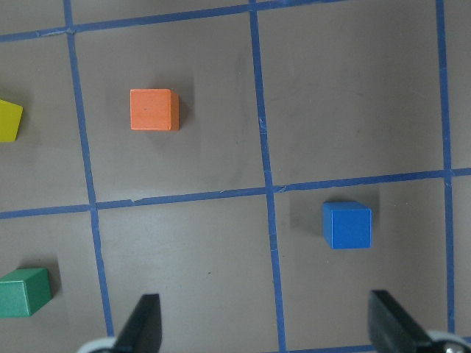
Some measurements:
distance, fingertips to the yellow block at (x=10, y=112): 0.44 metres
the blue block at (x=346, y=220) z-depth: 0.41 metres
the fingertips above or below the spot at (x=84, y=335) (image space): above
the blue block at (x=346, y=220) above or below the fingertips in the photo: above
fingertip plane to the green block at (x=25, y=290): 0.27 metres
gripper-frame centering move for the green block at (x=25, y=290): 0.28 metres to the left / 0.12 metres down
